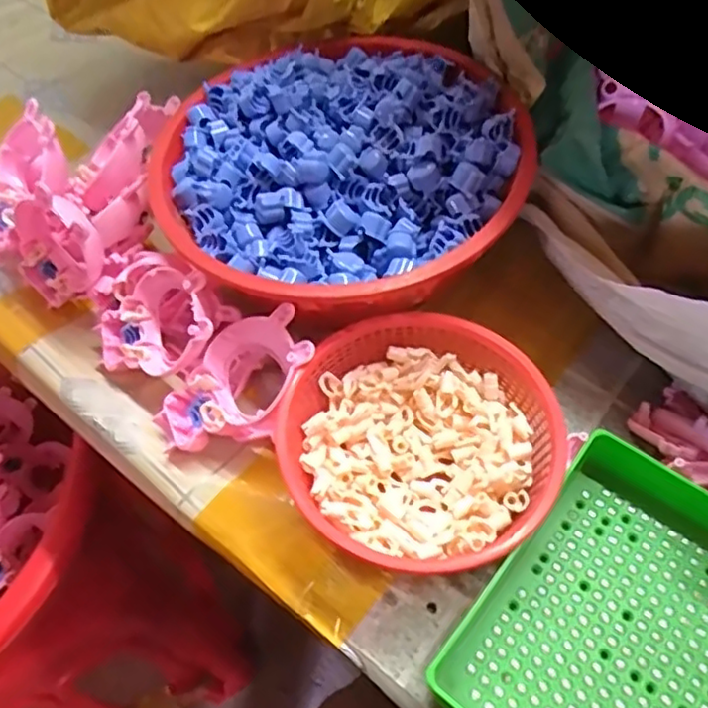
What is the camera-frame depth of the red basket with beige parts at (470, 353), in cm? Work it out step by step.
Opposite edges: (273, 442), (567, 442)
Physical size across the line of sight ≈ 15.2 cm
Size in the image = 567 − 273 = 294 px
Focal length ≈ 640 px
Distance = focal length × physical size ÷ size in the image = 640 × 15.2 ÷ 294 = 33.1 cm
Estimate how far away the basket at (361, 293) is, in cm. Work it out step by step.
Opposite edges: (147, 172), (536, 172)
Physical size across the line of sight ≈ 24.3 cm
Size in the image = 536 − 147 = 389 px
Distance = focal length × physical size ÷ size in the image = 640 × 24.3 ÷ 389 = 40.0 cm
